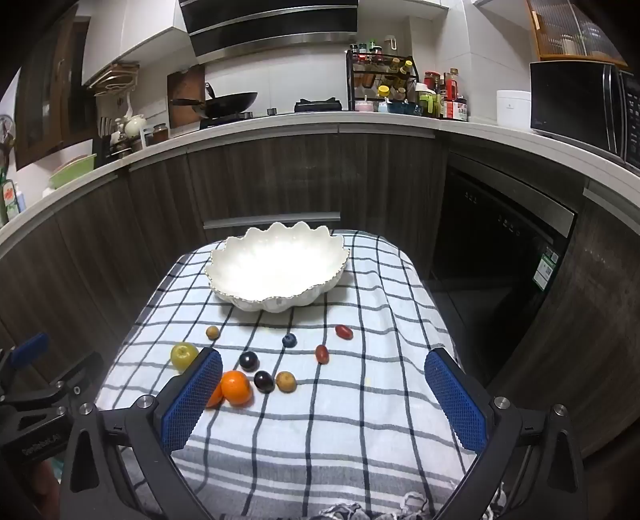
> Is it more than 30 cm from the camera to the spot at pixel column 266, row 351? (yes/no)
Yes
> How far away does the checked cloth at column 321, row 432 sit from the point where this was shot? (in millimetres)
247 mm
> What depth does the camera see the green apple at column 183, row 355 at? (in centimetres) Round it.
30 cm
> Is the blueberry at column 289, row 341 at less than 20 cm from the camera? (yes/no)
No
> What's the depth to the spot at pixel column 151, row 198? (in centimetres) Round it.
87 cm
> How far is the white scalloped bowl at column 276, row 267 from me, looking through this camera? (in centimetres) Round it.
54 cm
